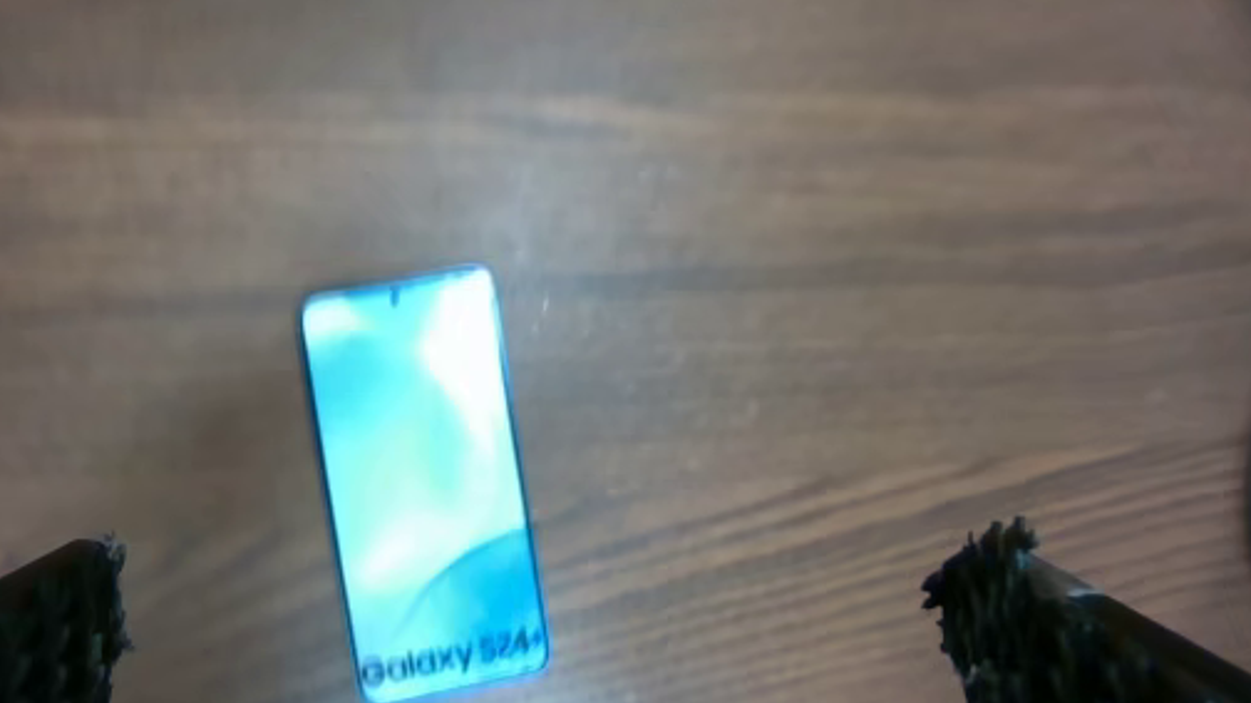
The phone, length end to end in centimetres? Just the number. 15.5
